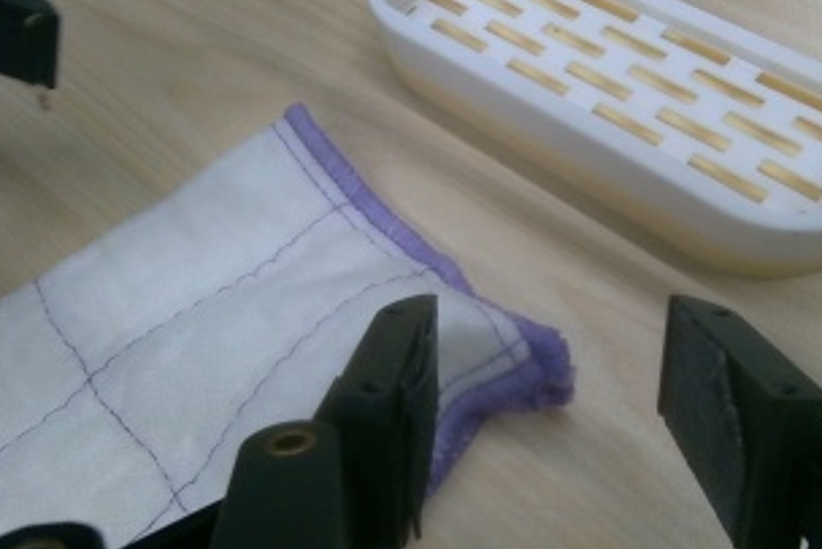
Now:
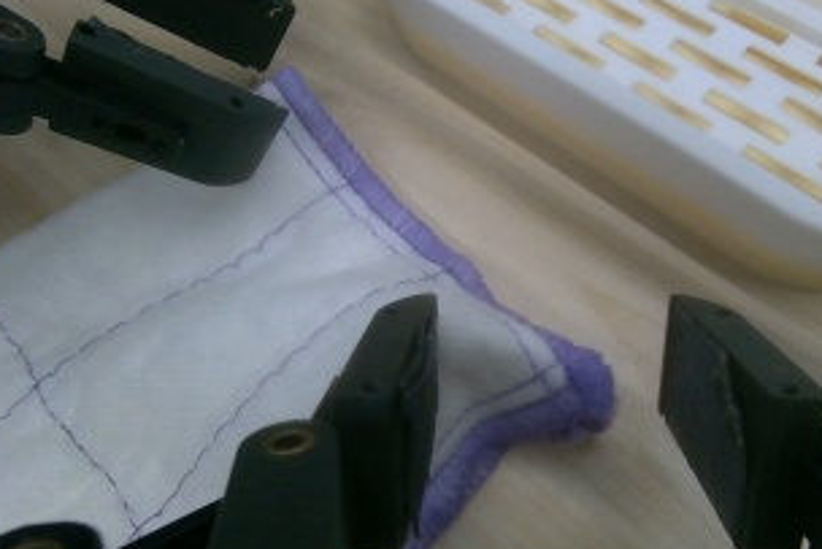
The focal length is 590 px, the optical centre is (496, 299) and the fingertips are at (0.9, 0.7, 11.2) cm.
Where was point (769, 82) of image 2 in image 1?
[714, 99]
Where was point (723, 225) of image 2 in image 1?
[673, 224]
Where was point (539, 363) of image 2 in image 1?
[506, 339]
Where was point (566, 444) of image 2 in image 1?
[535, 412]
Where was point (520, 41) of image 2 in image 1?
[495, 75]
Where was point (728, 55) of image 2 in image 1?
[678, 77]
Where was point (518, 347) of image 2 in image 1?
[488, 326]
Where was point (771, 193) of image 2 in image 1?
[713, 195]
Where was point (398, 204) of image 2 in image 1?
[393, 217]
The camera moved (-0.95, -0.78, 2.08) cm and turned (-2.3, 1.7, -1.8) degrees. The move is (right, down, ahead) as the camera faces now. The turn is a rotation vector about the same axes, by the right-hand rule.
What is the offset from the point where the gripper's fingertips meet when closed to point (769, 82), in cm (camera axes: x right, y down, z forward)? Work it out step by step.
In image 1: (714, 99)
Lens distortion: small
Without the rotation = (714, 99) rotated by (2.3, -1.7, 1.8) degrees = (704, 81)
Parallax in x = 704 - 769 = -65 px
Pixels from centre = 704 - 496 = 208 px
Depth = (focal length * move right - pixels from centre * move ahead) / parallax = (590 * (-0.95) - 208 * 2.08) / (-65) = (-560.5 - 432.64) / (-65) = -993.14 / (-65) = 15.3 cm
Right of the camera = (x - centre x) * depth / focal length = (769 - 496) * 15.3 / 590 = 7.1 cm
Down from the camera = (y - centre y) * depth / focal length = (82 - 299) * 15.3 / 590 = -5.6 cm
From the fingertips = (right, down, depth) - fingertips = (7.1, -5.6, 15.3) - (0.9, 0.7, 11.2) = (6.2, -6.3, 4.1) cm
Would the fingertips close on that exact spot? no
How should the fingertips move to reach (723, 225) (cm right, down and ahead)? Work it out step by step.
In image 1: (673, 224)
Lens distortion: small
Without the rotation = (673, 224) rotated by (2.3, -1.7, 1.8) degrees = (658, 206)
Parallax in x = 658 - 723 = -65 px
Pixels from centre = 658 - 496 = 162 px
Depth = (focal length * move right - pixels from centre * move ahead) / parallax = (590 * (-0.95) - 162 * 2.08) / (-65) = (-560.5 - 336.96) / (-65) = -897.46 / (-65) = 13.8 cm
Right of the camera = (x - centre x) * depth / focal length = (723 - 496) * 13.8 / 590 = 5.3 cm
Down from the camera = (y - centre y) * depth / focal length = (225 - 299) * 13.8 / 590 = -1.7 cm
From the fingertips = (right, down, depth) - fingertips = (5.3, -1.7, 13.8) - (0.9, 0.7, 11.2) = (4.4, -2.4, 2.6) cm
Would the fingertips close on that exact spot? no
